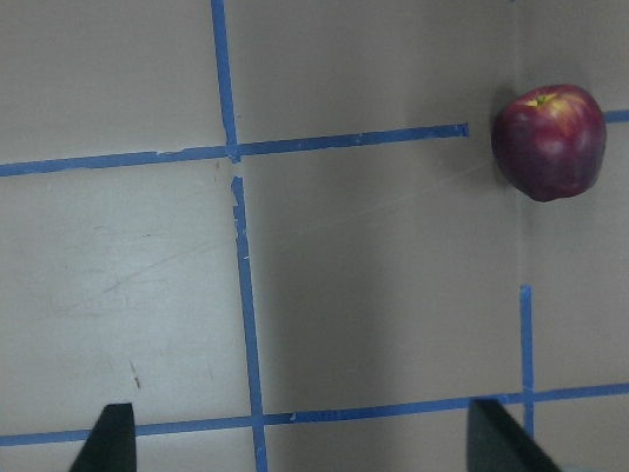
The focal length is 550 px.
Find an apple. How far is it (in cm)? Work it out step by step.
Position in the image: (549, 133)
Endpoints: (539, 88), (560, 197)
Span in pixels = √((560 − 539)² + (197 − 88)²) = 111 px
Physical span ≈ 8.3 cm
Depth = focal length × physical span / span in pixels = 550 × 8.3 / 111 = 41.1 cm
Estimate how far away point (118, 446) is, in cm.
13.0
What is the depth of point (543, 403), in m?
0.485
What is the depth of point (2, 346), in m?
0.476
